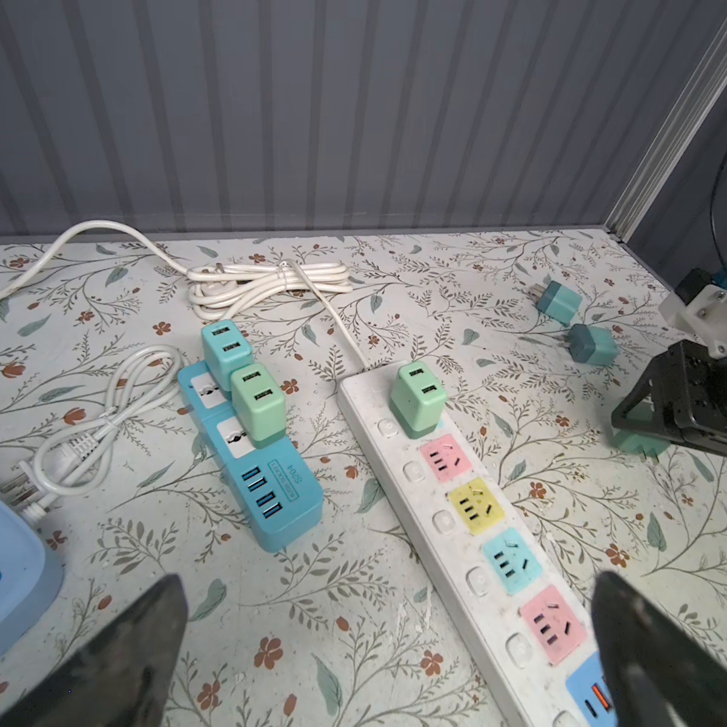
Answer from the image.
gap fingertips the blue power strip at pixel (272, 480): 0.219 metres
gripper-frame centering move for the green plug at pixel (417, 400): 0.025 metres to the right; 0.075 metres down
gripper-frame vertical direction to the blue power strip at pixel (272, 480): down
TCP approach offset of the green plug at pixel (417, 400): 0.204 metres
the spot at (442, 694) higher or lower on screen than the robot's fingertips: lower
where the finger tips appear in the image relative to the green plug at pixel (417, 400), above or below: below
